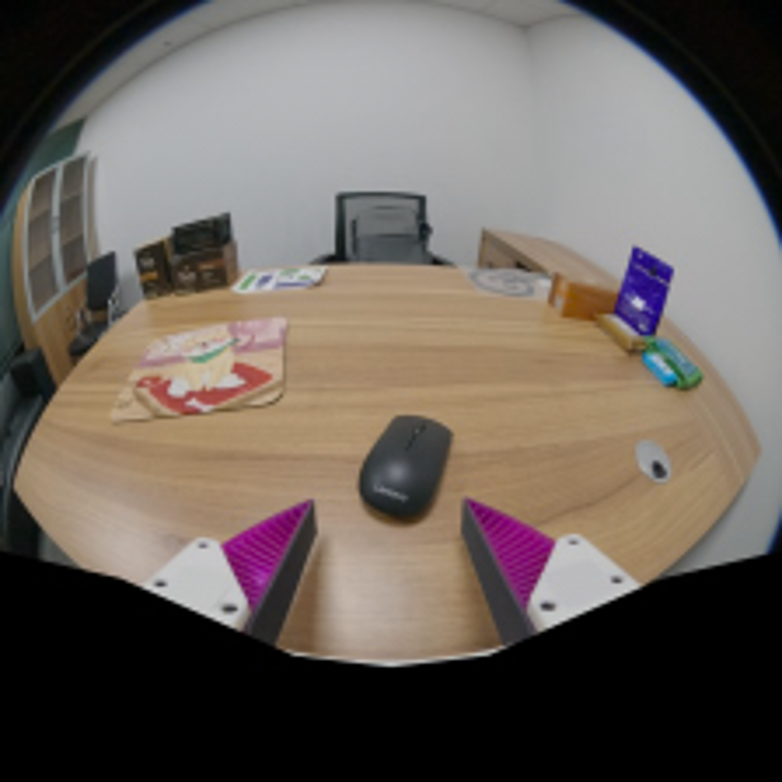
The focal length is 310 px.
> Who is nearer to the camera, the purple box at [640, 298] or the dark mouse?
the dark mouse
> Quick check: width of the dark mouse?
5.4 centimeters
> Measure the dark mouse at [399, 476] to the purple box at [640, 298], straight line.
65.9 centimeters
